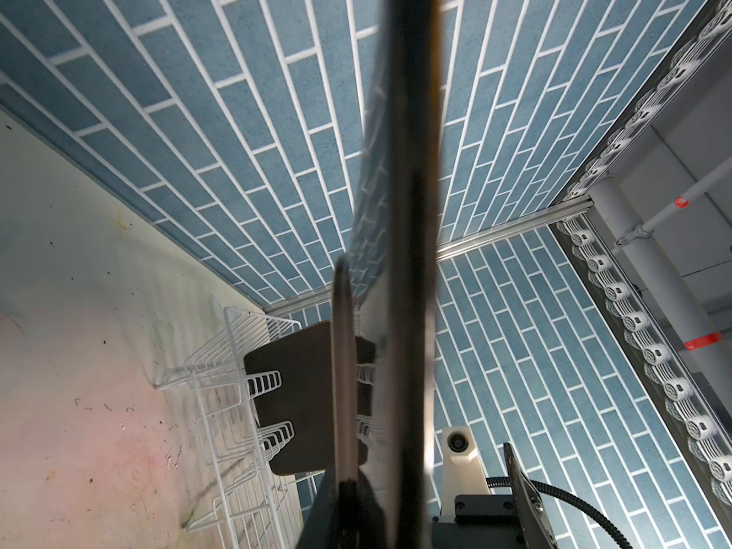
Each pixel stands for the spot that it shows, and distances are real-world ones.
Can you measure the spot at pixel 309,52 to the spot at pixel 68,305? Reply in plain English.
The distance is about 13.4 inches.
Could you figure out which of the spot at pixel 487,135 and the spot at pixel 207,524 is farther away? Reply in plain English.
The more distant is the spot at pixel 487,135.
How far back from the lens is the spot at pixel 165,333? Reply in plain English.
Depth: 15.4 inches.
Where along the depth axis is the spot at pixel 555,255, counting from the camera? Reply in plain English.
It's roughly 33.7 inches from the lens.
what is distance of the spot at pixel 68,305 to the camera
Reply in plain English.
About 10.9 inches.
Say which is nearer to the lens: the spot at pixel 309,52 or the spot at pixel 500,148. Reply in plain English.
It looks like the spot at pixel 309,52 is nearer.
